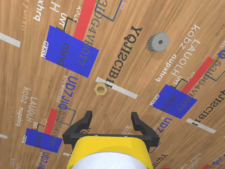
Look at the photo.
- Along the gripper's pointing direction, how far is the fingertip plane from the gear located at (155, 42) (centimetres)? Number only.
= 4.1
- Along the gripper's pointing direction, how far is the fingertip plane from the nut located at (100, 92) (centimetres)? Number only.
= 5.2
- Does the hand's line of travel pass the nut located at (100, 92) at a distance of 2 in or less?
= Yes.
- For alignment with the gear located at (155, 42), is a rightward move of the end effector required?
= Yes.
